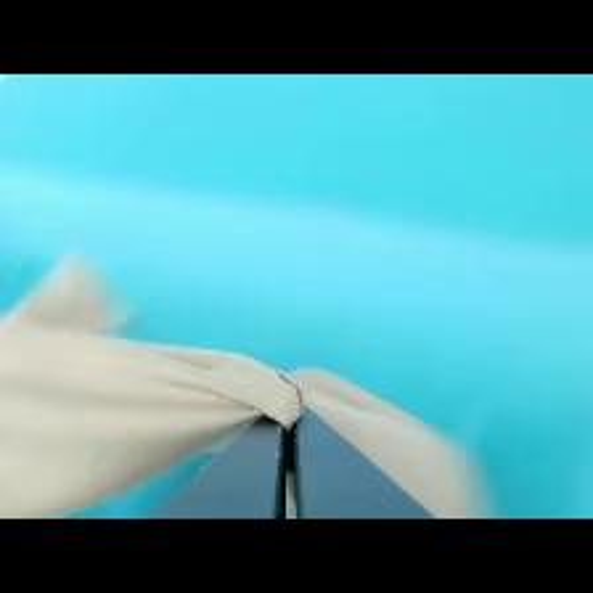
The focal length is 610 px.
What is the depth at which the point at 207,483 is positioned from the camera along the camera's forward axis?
11.6cm

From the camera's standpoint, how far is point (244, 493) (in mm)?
112

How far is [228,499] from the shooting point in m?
0.110

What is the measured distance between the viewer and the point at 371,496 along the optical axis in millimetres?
112
